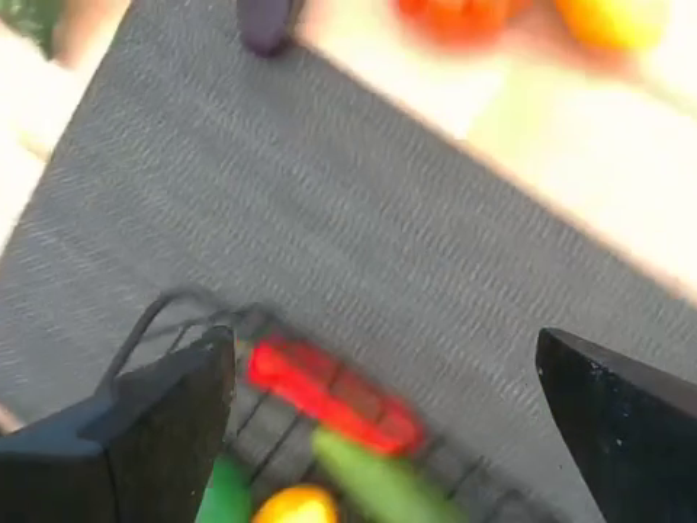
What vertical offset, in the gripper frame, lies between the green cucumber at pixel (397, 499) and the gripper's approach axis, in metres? The green cucumber at pixel (397, 499) is 0.183 m down.
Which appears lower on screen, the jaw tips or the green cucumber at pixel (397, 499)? The green cucumber at pixel (397, 499) is lower in the shot.
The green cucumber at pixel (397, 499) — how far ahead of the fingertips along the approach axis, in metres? That'd be 0.125 m.
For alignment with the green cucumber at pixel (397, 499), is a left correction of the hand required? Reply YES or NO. NO
